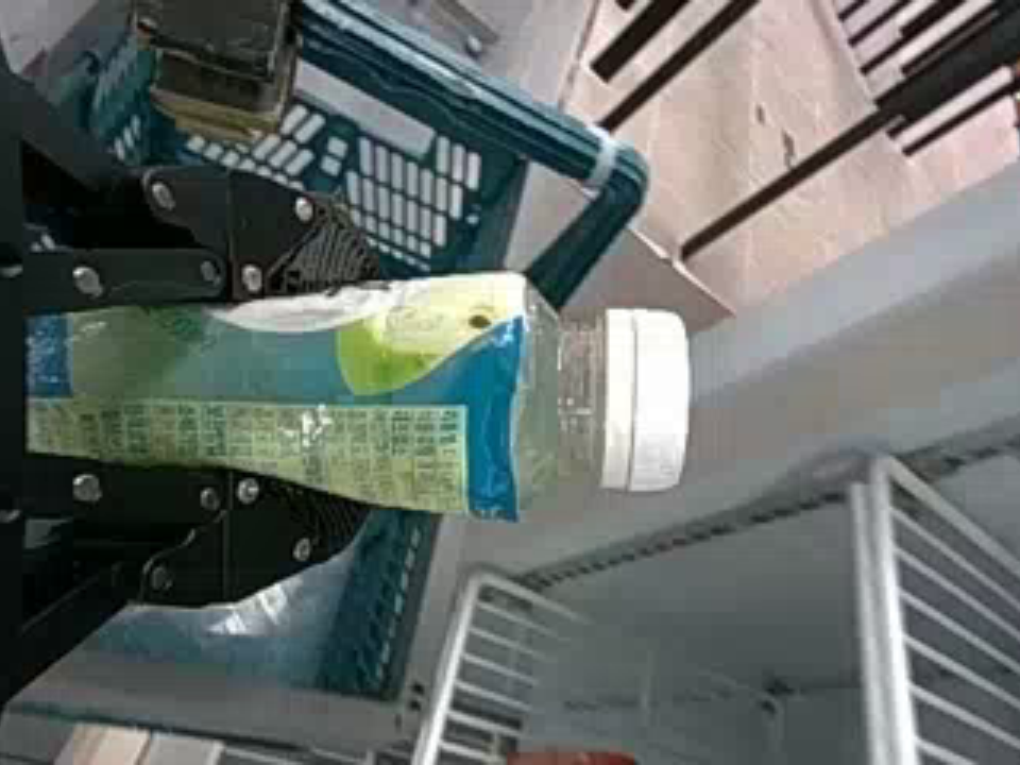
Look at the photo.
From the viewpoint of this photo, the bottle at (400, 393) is 0.14 metres away.
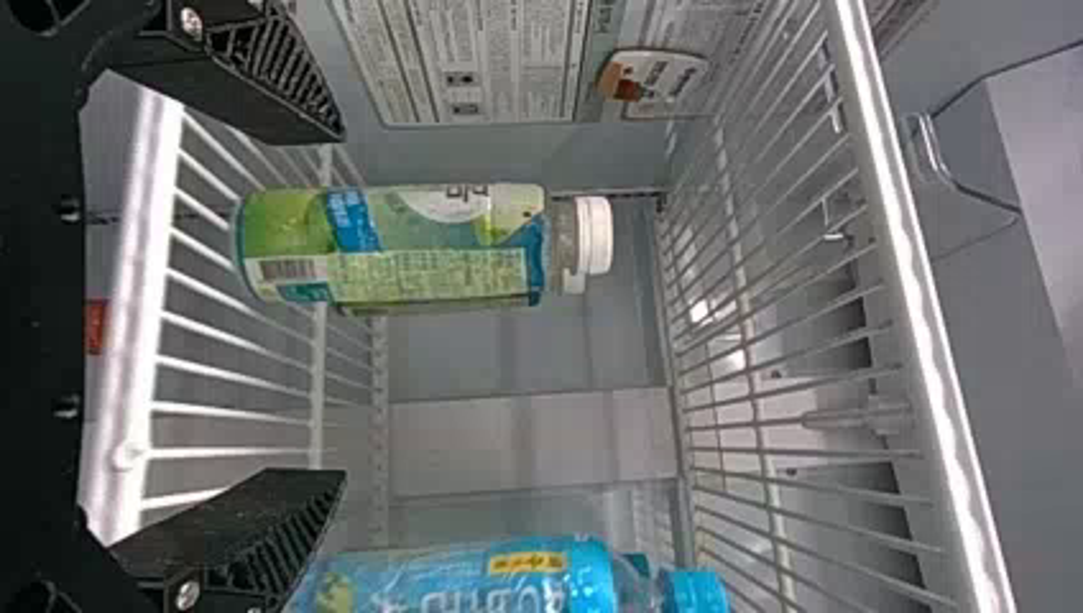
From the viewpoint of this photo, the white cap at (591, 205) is 0.28 metres away.
